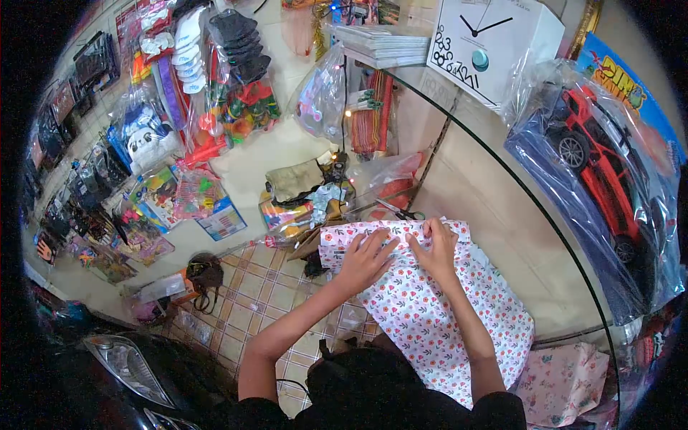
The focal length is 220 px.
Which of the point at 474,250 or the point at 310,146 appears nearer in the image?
the point at 474,250

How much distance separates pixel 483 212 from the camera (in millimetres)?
501

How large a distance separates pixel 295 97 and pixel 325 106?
6.13 inches

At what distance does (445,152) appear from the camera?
507mm

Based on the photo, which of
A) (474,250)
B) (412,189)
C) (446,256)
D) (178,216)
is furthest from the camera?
(178,216)

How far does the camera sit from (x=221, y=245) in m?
1.331

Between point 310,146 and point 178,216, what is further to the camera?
point 310,146

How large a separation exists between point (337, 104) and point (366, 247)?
0.441m

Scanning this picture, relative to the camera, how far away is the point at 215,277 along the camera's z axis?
1304 millimetres

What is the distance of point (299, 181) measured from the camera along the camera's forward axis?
3.616ft

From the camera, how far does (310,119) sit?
0.677 meters

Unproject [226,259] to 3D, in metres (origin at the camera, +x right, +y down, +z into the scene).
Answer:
(-0.971, 0.340, 1.379)

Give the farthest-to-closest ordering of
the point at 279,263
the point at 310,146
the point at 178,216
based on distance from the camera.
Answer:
the point at 279,263 → the point at 310,146 → the point at 178,216

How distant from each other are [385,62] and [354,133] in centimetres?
43.3

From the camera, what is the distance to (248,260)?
1.490 m

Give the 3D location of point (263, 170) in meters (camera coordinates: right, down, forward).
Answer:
(-1.007, -0.446, 2.152)

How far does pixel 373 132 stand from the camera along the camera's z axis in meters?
0.565

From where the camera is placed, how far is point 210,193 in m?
0.872

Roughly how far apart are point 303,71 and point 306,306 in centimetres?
83.1

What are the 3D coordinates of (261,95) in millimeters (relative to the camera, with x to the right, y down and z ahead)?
(-322, -389, 601)

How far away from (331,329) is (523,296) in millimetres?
1163

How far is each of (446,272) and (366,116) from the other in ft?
1.477

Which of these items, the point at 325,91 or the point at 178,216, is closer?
the point at 325,91
